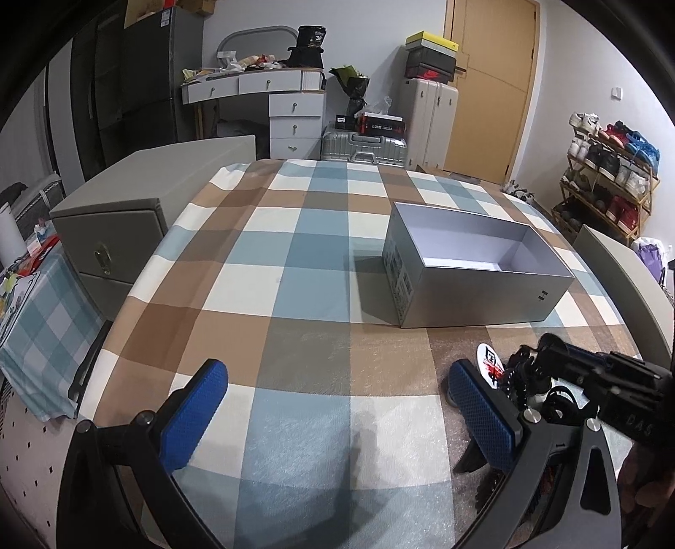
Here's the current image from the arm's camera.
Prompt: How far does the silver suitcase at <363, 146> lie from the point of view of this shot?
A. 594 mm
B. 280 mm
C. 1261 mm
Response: C.

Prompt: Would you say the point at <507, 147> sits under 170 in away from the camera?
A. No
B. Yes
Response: B.

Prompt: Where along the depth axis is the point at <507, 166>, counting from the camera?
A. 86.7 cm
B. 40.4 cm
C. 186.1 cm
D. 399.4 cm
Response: C.

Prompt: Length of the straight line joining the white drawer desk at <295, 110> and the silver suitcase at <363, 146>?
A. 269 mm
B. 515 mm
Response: B.

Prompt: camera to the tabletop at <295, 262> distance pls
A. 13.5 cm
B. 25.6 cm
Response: B.

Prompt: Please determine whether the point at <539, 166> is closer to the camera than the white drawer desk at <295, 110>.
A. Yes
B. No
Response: B.

